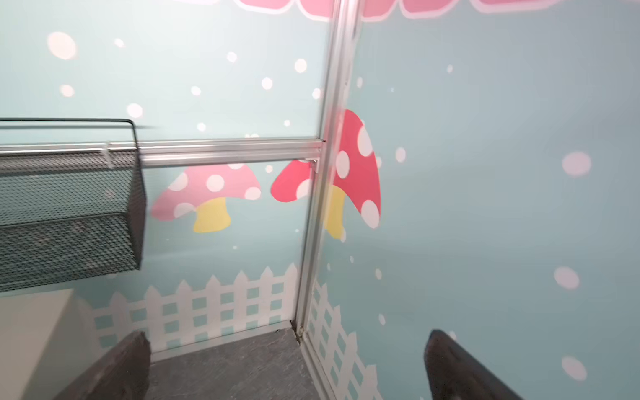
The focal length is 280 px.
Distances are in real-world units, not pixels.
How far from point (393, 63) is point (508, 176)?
7.94 inches

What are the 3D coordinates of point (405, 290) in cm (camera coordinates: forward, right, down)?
(40.4, 11.3, 11.4)

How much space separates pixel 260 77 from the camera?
0.452m

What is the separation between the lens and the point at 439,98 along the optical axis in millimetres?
333

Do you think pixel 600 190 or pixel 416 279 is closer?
pixel 600 190

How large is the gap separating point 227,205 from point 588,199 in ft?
1.561

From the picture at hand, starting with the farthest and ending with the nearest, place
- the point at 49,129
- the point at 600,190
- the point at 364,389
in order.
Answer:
the point at 364,389
the point at 49,129
the point at 600,190

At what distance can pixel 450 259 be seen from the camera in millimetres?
338

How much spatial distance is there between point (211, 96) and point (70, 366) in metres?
0.363

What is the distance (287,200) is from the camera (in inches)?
22.83

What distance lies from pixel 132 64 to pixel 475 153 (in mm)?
450

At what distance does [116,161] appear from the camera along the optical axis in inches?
14.84

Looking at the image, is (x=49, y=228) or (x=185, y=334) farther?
(x=185, y=334)

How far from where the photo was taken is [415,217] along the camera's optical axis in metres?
0.380

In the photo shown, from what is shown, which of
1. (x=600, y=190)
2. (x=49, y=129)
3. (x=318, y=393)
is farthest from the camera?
(x=318, y=393)

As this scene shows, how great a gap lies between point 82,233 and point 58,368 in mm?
115

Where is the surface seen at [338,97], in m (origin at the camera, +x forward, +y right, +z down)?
(0.491, 0.029, -0.168)

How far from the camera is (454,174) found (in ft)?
1.068

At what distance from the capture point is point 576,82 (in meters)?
0.231

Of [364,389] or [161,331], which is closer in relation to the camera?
[364,389]

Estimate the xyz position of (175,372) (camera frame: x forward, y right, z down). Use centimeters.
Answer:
(55.1, -29.6, 32.9)

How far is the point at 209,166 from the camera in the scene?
1.572ft

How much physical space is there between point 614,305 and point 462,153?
157 mm
